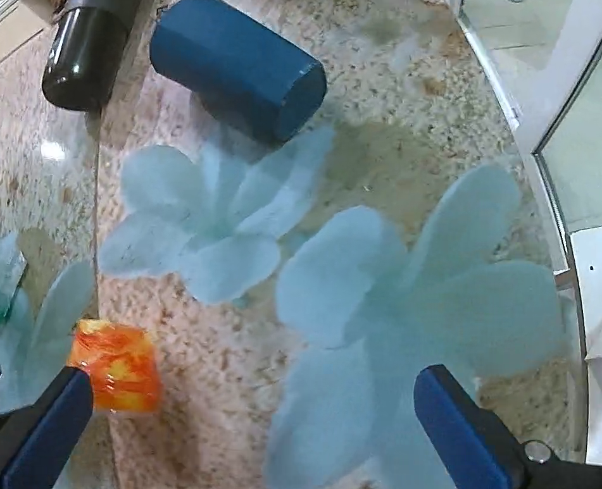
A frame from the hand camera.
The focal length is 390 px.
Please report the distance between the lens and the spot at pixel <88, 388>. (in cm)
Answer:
9.7 cm.
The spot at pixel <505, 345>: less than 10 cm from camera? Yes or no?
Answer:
No.
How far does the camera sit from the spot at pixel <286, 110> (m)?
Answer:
0.227 m.
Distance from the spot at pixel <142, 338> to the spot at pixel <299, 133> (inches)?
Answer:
6.8 in.
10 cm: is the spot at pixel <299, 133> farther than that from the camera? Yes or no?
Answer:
Yes.
